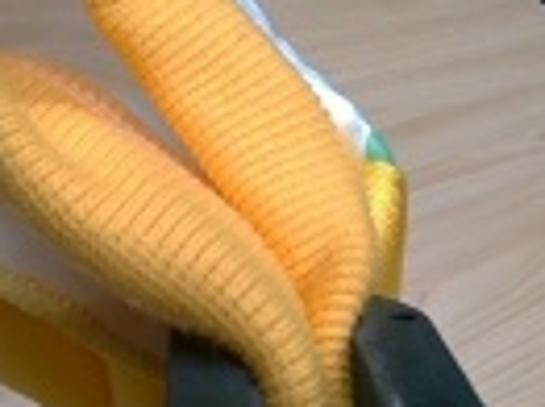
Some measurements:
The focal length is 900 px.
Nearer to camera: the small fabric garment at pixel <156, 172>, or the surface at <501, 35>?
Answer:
the small fabric garment at pixel <156, 172>
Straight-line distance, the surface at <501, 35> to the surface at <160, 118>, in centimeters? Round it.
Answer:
about 53cm
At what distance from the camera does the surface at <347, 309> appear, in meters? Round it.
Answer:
about 0.10m
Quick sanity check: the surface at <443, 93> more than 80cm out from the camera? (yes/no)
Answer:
no
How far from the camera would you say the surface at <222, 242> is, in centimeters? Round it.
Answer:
about 9cm
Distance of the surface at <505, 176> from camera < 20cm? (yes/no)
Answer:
no
